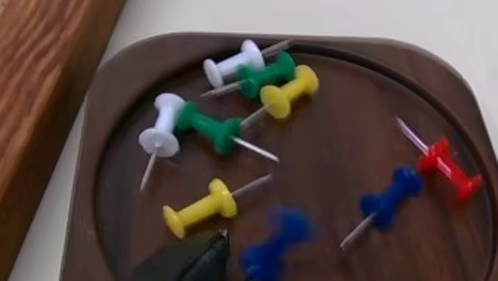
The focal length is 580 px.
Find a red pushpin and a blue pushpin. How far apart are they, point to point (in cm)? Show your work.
Red pushpin: pixel (436, 156), depth ≈ 13.3 cm
Blue pushpin: pixel (377, 207), depth ≈ 12.5 cm
Offset in the image plane ≈ 1.9 cm
Depth offset = 13.3 - 12.5 = 0.8 cm
Distance = √(offset in the image plane² + depth offset²) = √(1.9² + 0.8²) = 2.1 cm
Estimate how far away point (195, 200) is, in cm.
12.0
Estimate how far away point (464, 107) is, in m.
0.15
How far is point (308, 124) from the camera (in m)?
0.14
